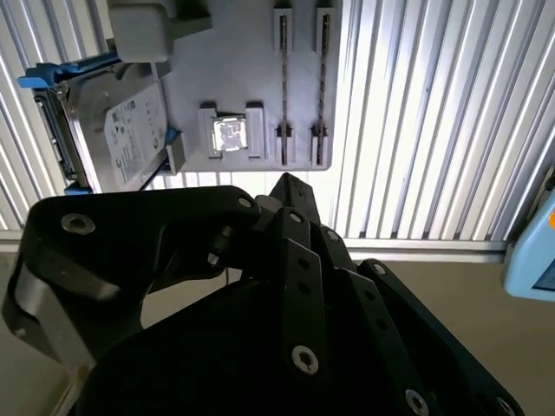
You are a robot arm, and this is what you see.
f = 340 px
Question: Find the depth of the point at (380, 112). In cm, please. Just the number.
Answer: 34.9

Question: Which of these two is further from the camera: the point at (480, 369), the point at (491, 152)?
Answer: point at (491, 152)

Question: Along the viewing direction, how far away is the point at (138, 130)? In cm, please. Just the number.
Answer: 28.2

